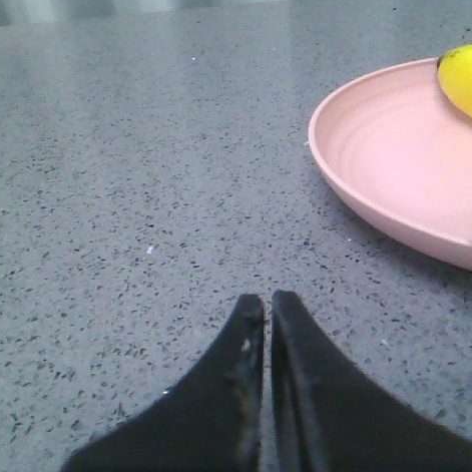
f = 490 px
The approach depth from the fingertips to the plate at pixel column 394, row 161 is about 16 centimeters.
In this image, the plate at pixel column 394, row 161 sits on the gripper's right.
